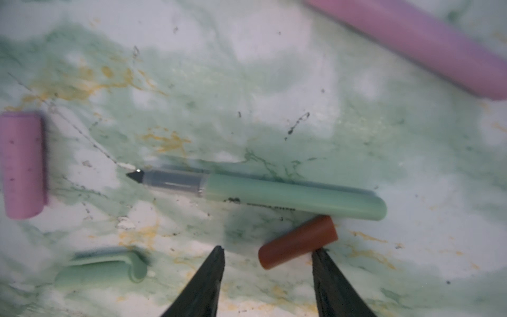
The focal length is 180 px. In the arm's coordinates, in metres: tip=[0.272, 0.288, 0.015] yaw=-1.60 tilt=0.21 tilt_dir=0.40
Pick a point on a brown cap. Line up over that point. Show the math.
Brown cap: at (315, 233)
Spot straight below the gripper: (264, 255)
Error right in the image ≈ 0.025 m
Error up in the image ≈ 0.018 m
Image right, in the arm's axes = (cos(yaw), sin(yaw)) = (cos(-1.60), sin(-1.60)) = (-0.029, -1.000)
Image up, in the arm's axes = (-sin(yaw), cos(yaw)) = (1.000, -0.029)
Move = error right · image right + error up · image up = 0.025 · (-0.029, -1.000) + 0.018 · (1.000, -0.029) = (0.017, -0.026) m
Target = tip + move = (0.272, 0.288) + (0.017, -0.026) = (0.289, 0.262) m
Distance to move = √(0.017² + (-0.026)²) = 0.031 m
Lined up before the move (within 0.02 m)? 0.031 ≥ 0.02, so no
